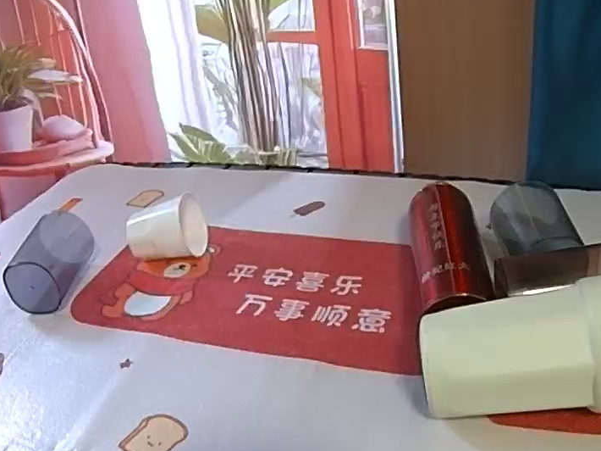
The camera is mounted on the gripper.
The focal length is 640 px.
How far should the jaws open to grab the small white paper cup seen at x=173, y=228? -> I'd estimate 56 millimeters.
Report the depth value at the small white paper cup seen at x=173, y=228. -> It's roughly 592 millimeters from the lens.
